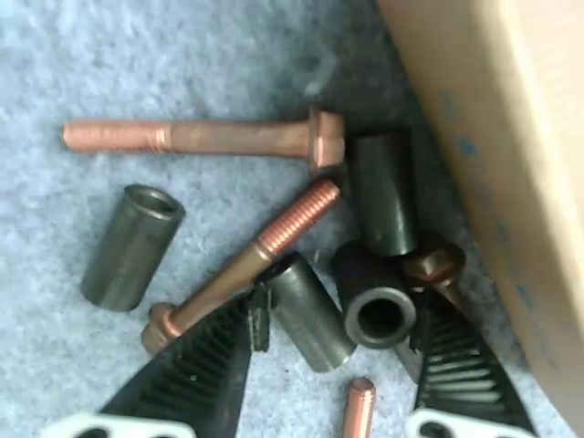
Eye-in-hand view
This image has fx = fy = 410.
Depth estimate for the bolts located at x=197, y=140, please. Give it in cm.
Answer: 10.2 centimeters
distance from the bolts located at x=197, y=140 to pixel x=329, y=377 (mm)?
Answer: 91 millimeters
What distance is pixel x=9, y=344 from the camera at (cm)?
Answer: 13.3 centimeters
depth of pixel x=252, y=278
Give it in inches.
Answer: 4.7 inches
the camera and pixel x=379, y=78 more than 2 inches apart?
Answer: yep
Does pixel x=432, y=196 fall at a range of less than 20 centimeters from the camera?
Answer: yep
